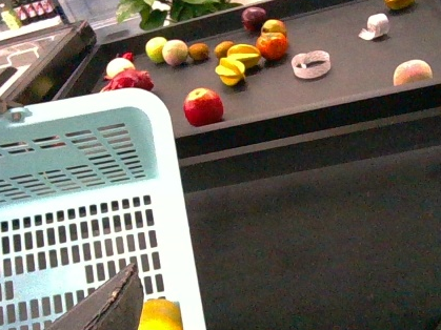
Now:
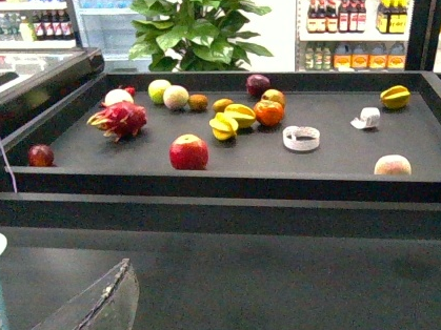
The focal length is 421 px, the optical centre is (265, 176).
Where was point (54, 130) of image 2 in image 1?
hidden
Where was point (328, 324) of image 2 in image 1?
[378, 246]
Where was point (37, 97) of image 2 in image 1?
[41, 86]
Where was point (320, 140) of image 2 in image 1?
[331, 61]
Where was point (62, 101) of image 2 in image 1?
[66, 84]
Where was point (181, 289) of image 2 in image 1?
[229, 242]
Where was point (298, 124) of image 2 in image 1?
[305, 50]
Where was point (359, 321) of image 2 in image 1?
[408, 236]
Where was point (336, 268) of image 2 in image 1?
[374, 190]
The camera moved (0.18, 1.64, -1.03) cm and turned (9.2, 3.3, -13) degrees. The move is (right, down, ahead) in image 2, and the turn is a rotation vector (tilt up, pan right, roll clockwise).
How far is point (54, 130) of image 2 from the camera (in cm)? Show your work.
In image 1: hidden, so can't triangulate
Depth ≈ 123.2 cm
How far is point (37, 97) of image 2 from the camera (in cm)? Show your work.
In image 1: (41, 86)
Lens distortion: small
With the camera's turn undone = (41, 86) rotated by (-9.2, -3.3, 13) degrees = (35, 102)
Disparity in y = 102 - 97 = 5 px, too small to triangulate
Depth ≈ 125.8 cm
